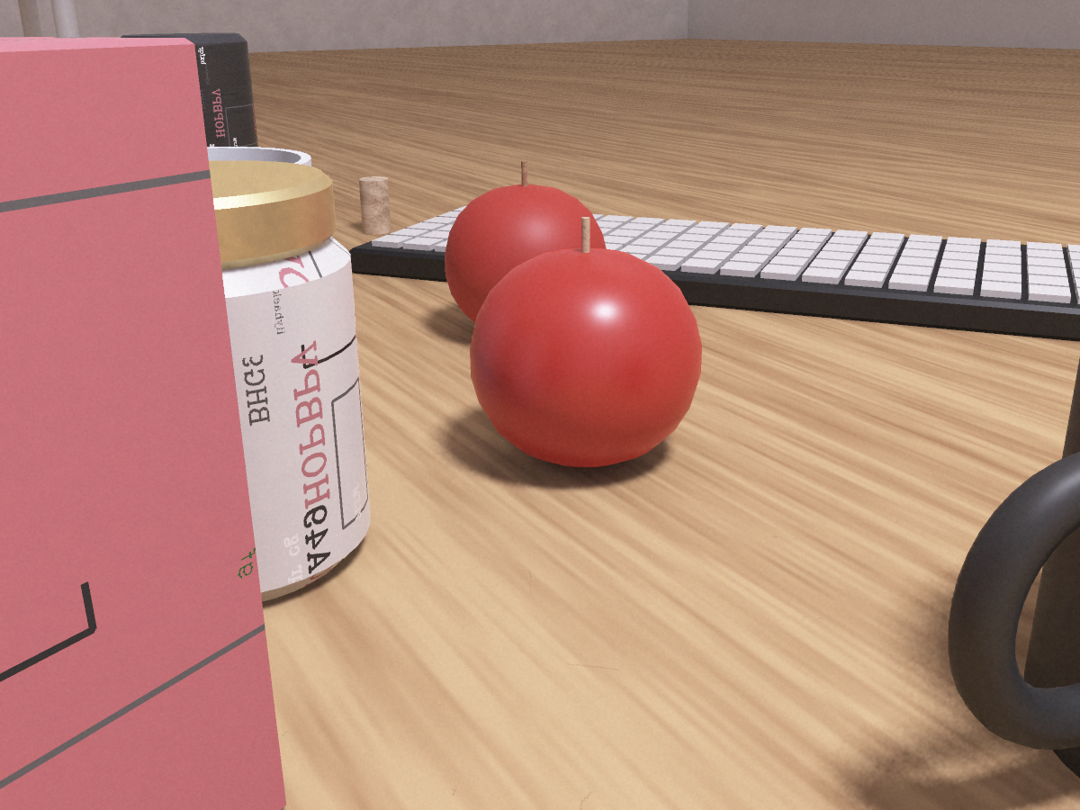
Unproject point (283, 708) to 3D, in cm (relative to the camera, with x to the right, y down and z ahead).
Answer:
(-5.2, 6.2, 21.4)

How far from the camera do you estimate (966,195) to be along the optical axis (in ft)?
2.536

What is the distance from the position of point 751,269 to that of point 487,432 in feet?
0.643

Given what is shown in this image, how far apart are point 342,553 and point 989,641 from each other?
0.154 m

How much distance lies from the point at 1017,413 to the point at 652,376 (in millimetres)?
151

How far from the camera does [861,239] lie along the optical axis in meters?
0.552

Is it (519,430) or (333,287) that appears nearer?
(333,287)

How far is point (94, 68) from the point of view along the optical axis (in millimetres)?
131

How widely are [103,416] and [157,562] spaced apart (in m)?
0.025

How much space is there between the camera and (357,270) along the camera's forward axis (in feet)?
1.851

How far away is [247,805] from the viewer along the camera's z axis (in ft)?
0.587

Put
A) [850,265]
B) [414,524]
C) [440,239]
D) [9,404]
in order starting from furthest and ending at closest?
[440,239] > [850,265] > [414,524] > [9,404]

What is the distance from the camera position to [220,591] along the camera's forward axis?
0.540 feet

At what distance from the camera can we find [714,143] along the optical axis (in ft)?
3.556

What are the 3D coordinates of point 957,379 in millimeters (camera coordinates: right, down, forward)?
(157, -10, 397)

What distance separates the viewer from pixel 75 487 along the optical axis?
14.0cm

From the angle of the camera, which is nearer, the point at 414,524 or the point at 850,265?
the point at 414,524
